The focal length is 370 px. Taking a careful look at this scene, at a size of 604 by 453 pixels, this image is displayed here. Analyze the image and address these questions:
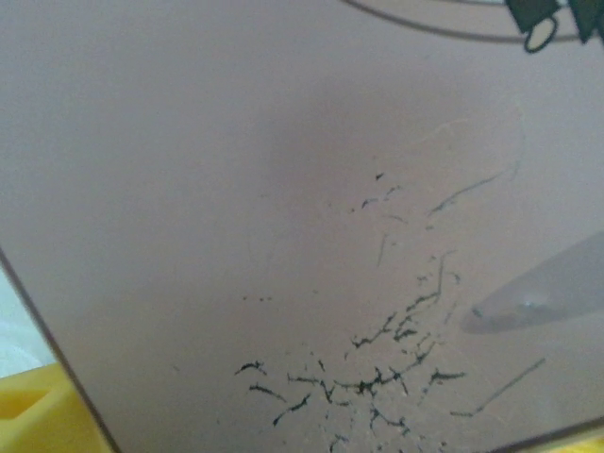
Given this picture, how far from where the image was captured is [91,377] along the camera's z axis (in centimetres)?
7.3

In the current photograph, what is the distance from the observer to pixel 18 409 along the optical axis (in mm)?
71

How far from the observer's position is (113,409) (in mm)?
74

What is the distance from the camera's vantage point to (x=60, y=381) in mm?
71

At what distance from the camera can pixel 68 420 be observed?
0.07 meters

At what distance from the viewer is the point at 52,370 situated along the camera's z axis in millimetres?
76
